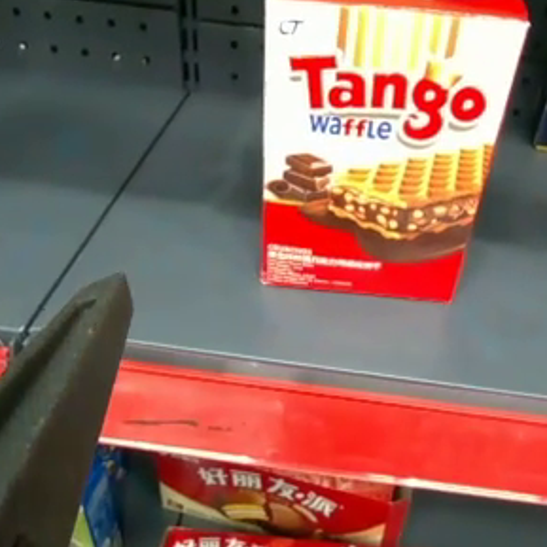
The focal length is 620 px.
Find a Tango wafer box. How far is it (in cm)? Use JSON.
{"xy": [392, 50], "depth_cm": 23.0}
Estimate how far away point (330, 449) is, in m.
0.269
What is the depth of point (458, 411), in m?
0.258
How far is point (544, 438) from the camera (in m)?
0.260
